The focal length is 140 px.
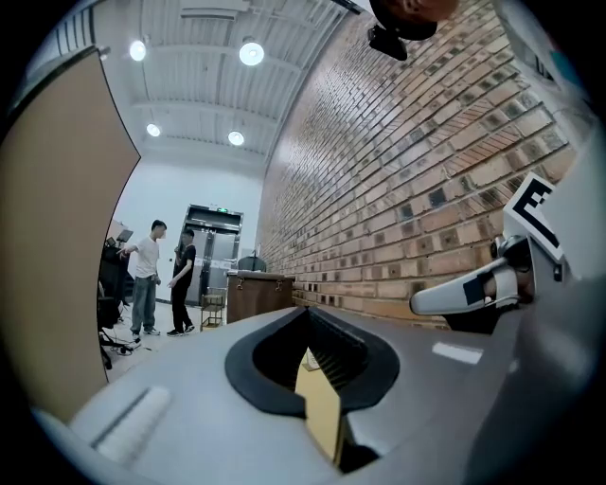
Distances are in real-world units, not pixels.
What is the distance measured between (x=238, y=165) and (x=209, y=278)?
4.117 meters

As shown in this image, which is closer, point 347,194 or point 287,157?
point 347,194

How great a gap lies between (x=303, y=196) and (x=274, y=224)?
1048 millimetres

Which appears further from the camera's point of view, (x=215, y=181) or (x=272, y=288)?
(x=215, y=181)

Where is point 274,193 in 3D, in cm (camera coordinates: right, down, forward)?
(-55.9, -88.6, 260.1)

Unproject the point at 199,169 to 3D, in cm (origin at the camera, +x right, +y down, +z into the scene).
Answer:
(-362.9, -248.7, 402.4)

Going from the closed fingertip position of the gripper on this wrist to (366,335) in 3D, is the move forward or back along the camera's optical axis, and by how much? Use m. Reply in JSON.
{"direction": "back", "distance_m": 0.046}

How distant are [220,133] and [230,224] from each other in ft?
11.214

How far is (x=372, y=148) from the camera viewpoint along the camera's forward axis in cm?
54.2

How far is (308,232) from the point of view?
103.5 cm

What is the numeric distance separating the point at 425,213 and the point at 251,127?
5.682 m

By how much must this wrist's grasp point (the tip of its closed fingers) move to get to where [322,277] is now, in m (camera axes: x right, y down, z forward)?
(0.097, 0.153, 0.676)

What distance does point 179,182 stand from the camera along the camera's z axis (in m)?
3.629

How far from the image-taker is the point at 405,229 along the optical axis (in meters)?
0.393

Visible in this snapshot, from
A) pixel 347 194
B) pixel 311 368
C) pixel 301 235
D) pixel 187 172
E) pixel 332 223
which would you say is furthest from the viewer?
pixel 187 172

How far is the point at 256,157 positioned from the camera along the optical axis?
514.9 centimetres

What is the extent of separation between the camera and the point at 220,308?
7.581 feet

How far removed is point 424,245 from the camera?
1.089 ft

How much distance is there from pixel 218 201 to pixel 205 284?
264.3 cm

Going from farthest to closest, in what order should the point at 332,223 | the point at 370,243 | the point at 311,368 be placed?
the point at 332,223
the point at 370,243
the point at 311,368

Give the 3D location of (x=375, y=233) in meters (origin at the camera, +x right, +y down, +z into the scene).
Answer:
(0.271, -0.026, 0.506)

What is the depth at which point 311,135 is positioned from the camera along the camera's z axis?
124.8 cm

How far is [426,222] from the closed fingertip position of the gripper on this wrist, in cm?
42.1

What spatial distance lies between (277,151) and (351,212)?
3528 mm

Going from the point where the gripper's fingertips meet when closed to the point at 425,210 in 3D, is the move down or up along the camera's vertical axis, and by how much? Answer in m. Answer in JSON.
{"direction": "up", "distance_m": 0.140}

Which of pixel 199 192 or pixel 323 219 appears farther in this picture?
pixel 199 192

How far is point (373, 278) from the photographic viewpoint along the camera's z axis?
481 millimetres
